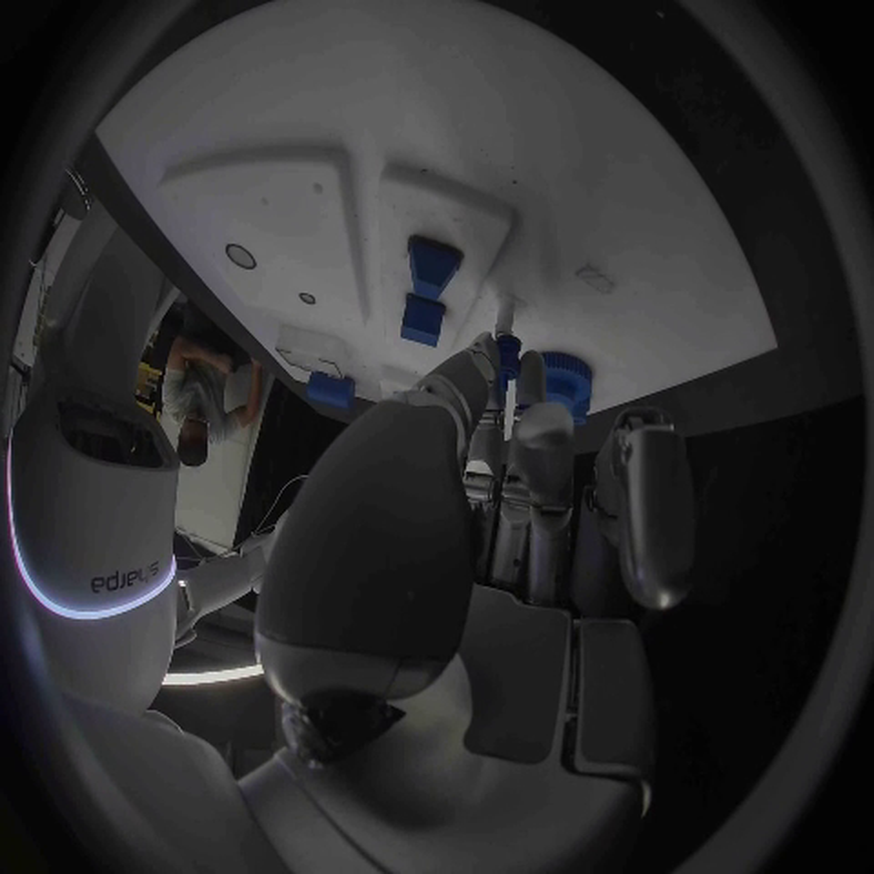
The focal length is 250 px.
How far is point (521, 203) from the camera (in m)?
0.078
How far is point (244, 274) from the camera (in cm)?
12.6
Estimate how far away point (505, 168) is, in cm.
6.7
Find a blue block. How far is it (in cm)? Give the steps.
Position in the image: (432, 264)
Endpoints: (409, 262), (453, 277)
Size in pixels = √((453 − 409)² + (277 − 262)²) = 46 px
Actual size ≈ 1.9 cm
Distance = focal length × actual size ÷ size in pixels = 250 × 1.9 ÷ 46 = 10.3 cm
